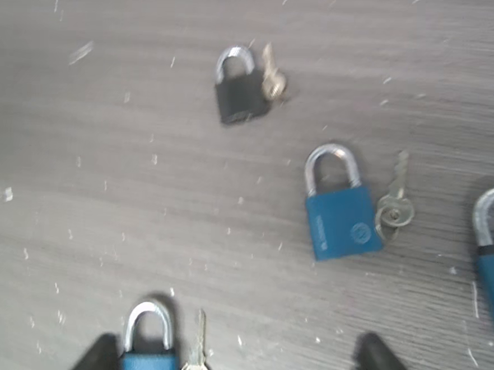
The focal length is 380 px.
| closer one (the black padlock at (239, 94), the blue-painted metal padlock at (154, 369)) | the blue-painted metal padlock |
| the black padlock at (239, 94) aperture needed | 3.2 centimetres |
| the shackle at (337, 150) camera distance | 23.1 centimetres |
